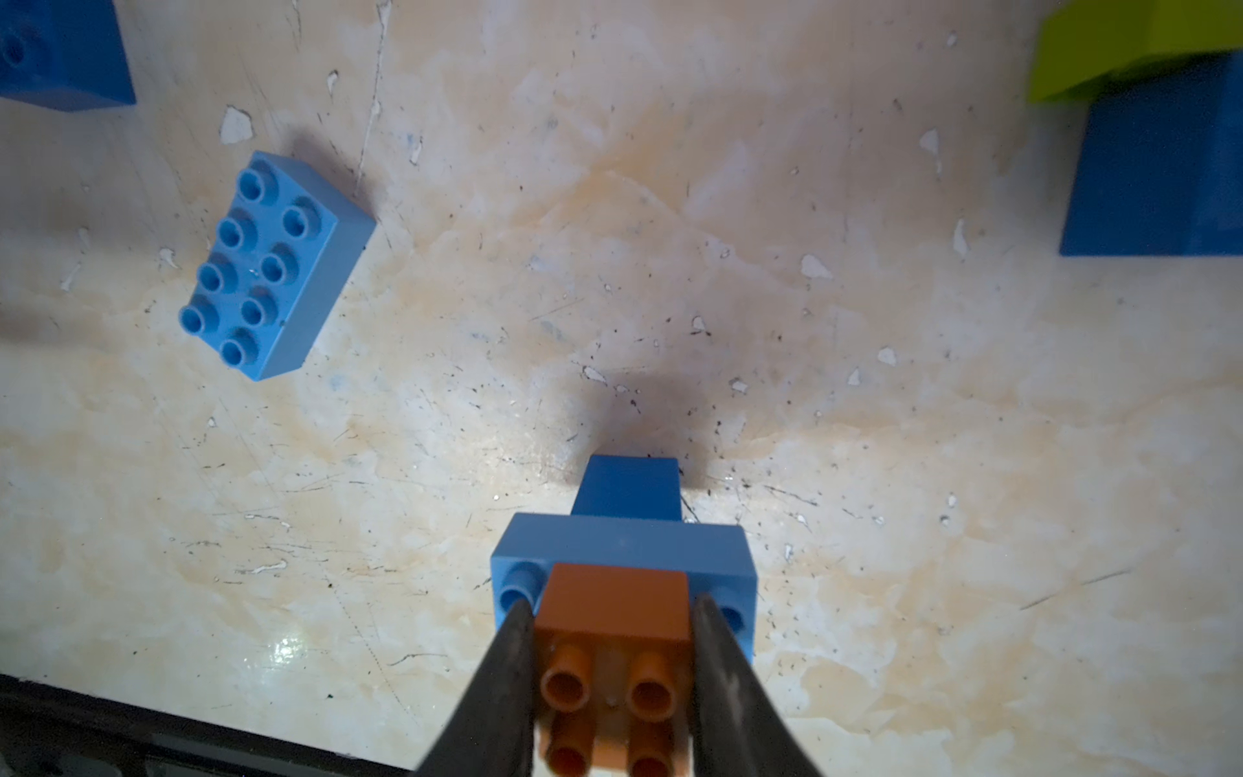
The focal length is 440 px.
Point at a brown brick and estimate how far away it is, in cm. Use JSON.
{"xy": [615, 665], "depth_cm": 8.4}
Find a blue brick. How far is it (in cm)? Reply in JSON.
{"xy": [630, 489], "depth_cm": 13.9}
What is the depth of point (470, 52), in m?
0.135
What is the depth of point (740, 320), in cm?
14.2
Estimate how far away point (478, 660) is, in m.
0.188
